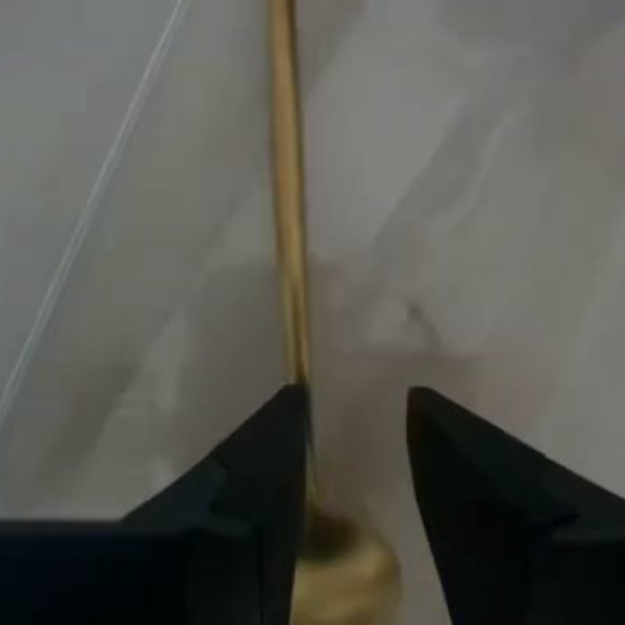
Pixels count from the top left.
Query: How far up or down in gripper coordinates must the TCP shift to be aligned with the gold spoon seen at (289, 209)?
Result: Up: 0.035 m.
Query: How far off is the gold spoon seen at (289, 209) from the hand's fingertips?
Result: 0.048 m.
